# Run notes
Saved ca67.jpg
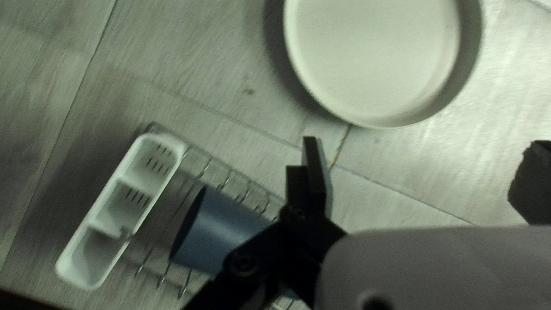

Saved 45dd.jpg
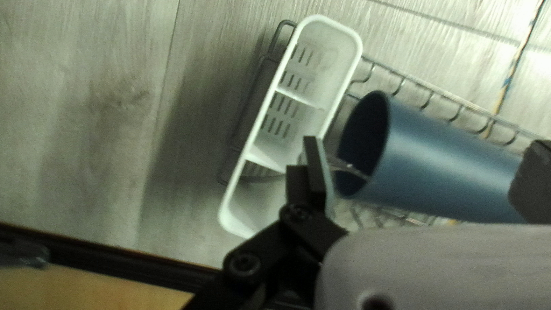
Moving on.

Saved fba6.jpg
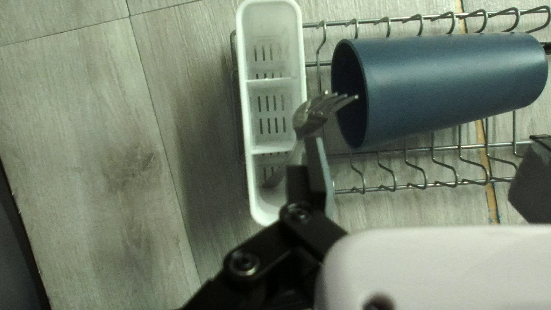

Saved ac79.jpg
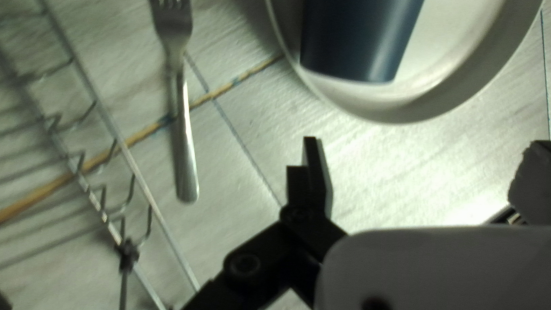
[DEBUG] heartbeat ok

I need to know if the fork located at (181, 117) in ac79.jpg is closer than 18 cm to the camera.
no
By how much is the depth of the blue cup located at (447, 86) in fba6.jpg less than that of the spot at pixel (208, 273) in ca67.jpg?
10.0 cm
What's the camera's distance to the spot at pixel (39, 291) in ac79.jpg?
24.8 cm
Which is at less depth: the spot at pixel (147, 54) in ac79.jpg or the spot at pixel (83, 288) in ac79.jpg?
the spot at pixel (147, 54) in ac79.jpg
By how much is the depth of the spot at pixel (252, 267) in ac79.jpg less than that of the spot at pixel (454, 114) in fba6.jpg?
16.8 cm
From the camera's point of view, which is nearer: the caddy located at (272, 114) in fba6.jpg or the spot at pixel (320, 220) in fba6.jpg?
the spot at pixel (320, 220) in fba6.jpg
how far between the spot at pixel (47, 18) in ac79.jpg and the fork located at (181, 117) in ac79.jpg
9.3 cm
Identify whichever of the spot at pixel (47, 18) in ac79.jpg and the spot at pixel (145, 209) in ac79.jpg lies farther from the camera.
the spot at pixel (145, 209) in ac79.jpg
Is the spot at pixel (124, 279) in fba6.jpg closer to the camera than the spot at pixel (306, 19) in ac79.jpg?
no
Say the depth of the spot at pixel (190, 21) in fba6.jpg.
33.1 cm
